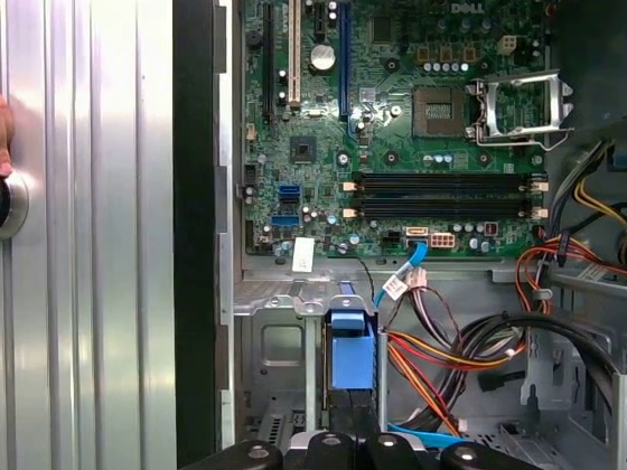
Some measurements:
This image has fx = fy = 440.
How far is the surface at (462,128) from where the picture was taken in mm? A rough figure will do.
354 mm

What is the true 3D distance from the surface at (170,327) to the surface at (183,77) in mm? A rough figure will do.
246 mm

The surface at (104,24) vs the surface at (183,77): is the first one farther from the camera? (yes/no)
Yes

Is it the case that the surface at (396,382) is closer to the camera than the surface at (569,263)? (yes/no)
No

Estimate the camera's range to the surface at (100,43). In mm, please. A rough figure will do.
382 mm

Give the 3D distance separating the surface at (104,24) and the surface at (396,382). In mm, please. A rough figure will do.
397 mm

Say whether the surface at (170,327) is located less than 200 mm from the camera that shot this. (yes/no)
No

